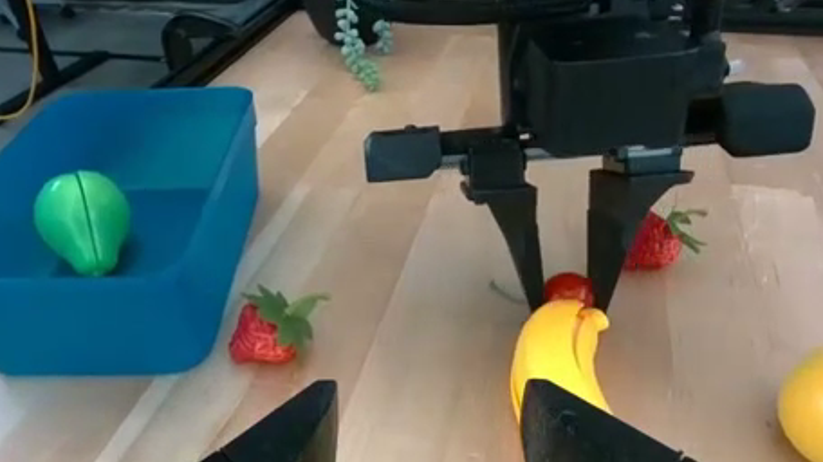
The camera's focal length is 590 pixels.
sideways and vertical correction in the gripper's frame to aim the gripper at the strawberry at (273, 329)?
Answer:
2.3 in to the left / 1.7 in down.
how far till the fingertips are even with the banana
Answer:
4.9 in.
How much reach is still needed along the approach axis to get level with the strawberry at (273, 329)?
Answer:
5.7 in.
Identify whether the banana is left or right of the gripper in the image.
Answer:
Right.
